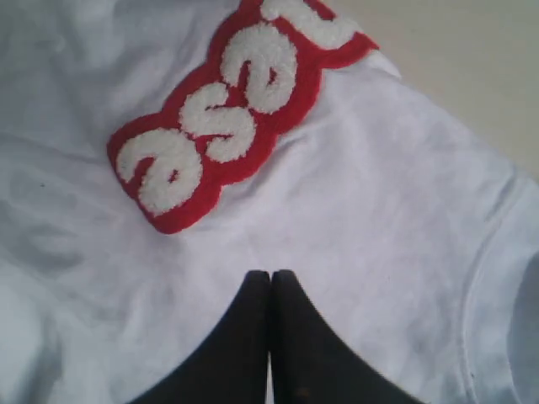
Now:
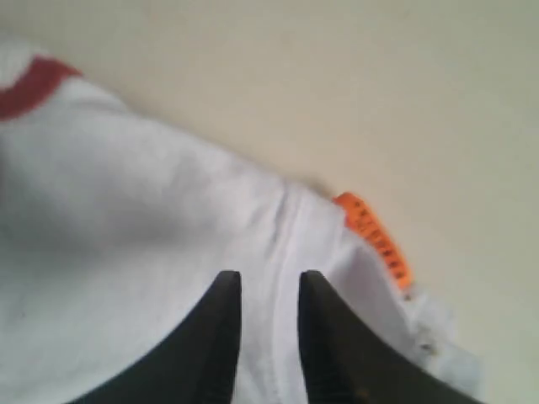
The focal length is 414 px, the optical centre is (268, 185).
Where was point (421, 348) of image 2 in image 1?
out of view
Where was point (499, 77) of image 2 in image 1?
out of view
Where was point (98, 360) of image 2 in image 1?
[485, 110]
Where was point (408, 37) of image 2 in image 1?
out of view
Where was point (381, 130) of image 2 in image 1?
out of view
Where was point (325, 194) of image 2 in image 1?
out of view
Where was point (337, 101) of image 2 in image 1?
out of view
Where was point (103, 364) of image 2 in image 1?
[488, 113]
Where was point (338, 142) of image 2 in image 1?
out of view
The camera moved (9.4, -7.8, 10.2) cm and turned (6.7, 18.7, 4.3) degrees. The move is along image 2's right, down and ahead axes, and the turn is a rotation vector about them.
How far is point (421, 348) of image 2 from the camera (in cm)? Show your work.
Match in image 1: out of view, so can't triangulate
Estimated depth ≈ 17.4 cm
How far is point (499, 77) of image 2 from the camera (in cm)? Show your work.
Match in image 1: out of view, so can't triangulate
Estimated depth ≈ 22.1 cm
